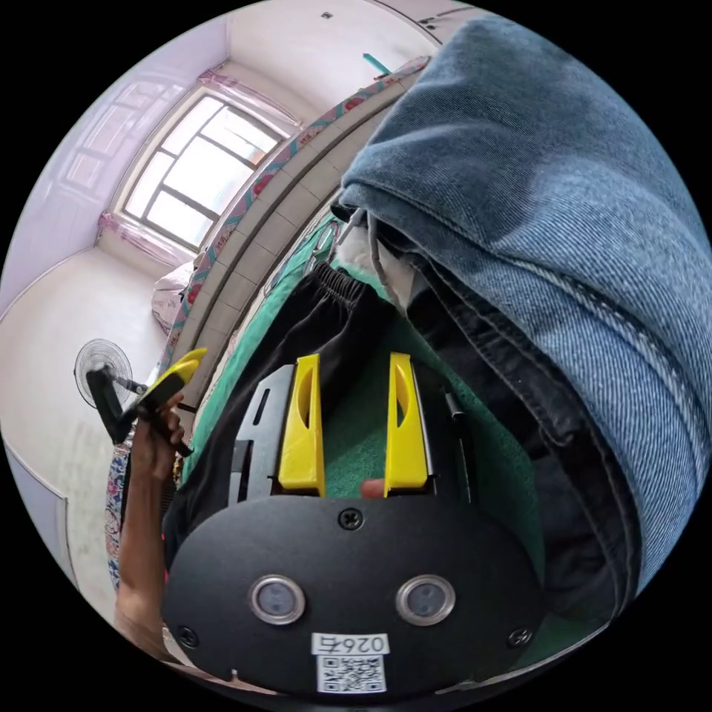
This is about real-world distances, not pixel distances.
- the spot at (525, 476) to the spot at (363, 466) dist: 11 centimeters
- the spot at (181, 338) to the spot at (185, 309) dist: 24 centimeters
- the spot at (275, 296) to the spot at (291, 178) dist: 104 centimeters
- the spot at (185, 309) camera range: 110 centimeters
- depth separation the spot at (275, 296) to the spot at (198, 399): 108 centimeters
